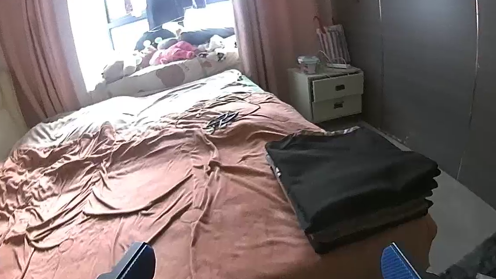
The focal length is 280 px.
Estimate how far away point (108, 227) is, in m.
0.526
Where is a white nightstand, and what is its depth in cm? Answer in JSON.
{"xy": [328, 94], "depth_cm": 189.9}
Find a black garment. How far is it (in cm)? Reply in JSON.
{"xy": [338, 203], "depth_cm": 40.7}
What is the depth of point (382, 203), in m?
0.427
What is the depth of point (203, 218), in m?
0.507
